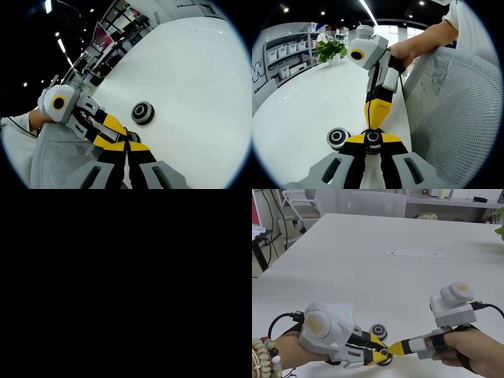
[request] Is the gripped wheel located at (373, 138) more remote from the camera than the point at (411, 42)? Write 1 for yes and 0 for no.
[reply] 0
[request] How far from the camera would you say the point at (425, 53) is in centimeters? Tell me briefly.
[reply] Roughly 21.6 cm from the viewpoint.
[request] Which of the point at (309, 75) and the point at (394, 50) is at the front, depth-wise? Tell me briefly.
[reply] It looks like the point at (394, 50) is nearer.
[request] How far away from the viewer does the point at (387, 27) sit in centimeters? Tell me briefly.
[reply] It's 410.7 cm away.
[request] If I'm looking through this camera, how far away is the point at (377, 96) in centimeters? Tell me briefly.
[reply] The point at (377, 96) sits about 11.9 cm away.
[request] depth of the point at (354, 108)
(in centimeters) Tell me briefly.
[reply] That's 21.0 cm.
